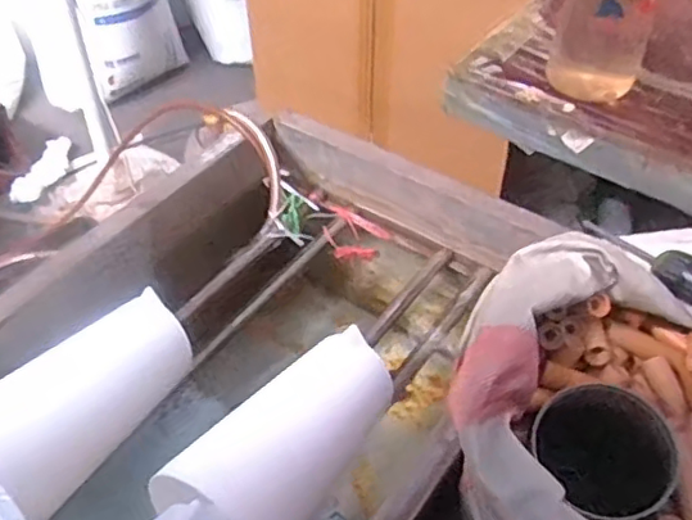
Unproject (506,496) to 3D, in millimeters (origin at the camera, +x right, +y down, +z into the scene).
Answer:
(112, 166, 500)

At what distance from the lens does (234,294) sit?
873 millimetres

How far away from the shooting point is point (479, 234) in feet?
2.979

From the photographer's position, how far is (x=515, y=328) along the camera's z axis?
56.2cm

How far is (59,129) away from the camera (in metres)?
1.881

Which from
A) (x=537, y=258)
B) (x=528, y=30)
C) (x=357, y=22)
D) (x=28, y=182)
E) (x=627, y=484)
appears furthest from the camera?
(x=28, y=182)

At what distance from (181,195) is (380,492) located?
466 mm

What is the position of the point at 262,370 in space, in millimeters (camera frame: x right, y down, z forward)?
(-126, 168, 1075)

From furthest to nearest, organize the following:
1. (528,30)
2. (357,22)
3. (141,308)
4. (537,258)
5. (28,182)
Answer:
(28,182), (357,22), (528,30), (141,308), (537,258)

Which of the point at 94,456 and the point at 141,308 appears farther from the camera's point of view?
the point at 141,308

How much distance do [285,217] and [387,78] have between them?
345 millimetres

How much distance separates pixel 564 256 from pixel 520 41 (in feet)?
1.149

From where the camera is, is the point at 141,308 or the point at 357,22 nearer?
the point at 141,308

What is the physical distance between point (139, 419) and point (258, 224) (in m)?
0.357

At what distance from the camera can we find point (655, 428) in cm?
55.9

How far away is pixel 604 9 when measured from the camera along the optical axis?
79.8 cm

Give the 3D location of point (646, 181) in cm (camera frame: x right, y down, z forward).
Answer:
(31.2, -7.9, 77.4)

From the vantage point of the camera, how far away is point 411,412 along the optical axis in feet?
3.293

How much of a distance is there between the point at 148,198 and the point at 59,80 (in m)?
1.161

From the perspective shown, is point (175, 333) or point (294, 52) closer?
point (175, 333)

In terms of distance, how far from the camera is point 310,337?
114.6 centimetres

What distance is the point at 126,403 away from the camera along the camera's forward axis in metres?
0.693

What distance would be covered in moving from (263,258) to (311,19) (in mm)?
467
